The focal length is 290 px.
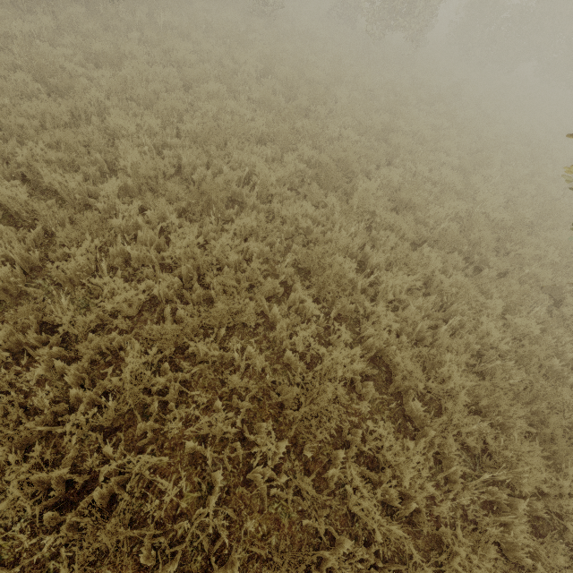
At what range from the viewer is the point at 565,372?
470 cm

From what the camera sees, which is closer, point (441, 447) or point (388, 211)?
point (441, 447)

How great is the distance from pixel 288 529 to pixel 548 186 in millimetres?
11256

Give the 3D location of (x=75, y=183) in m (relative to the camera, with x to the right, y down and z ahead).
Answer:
(-3.22, -1.56, 4.37)

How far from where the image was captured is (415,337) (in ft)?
15.2

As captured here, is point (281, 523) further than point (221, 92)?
No

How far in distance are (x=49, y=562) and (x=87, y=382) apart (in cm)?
149

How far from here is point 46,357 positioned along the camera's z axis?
3211 mm

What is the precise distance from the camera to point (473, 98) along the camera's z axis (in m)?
13.0

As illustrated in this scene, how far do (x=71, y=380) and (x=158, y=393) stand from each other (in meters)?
0.90

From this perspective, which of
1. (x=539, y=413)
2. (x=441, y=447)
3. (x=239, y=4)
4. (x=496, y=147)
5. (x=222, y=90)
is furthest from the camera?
(x=239, y=4)

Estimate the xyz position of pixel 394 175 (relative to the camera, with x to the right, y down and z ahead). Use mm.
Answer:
(2633, -2699, 6992)

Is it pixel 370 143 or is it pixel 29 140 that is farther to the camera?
pixel 370 143

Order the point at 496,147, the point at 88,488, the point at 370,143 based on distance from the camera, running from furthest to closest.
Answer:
the point at 496,147
the point at 370,143
the point at 88,488

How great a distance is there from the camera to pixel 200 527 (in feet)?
9.14

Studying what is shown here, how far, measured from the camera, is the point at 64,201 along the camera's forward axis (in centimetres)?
482

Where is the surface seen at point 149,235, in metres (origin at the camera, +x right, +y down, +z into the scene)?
(-2.08, -0.78, 4.36)

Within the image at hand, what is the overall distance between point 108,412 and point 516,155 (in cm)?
1311

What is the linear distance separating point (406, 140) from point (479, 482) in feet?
26.5

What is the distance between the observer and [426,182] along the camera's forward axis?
7.57 m

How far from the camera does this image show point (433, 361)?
4195 millimetres

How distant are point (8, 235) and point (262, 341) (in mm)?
3718

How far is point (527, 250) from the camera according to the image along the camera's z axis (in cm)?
597
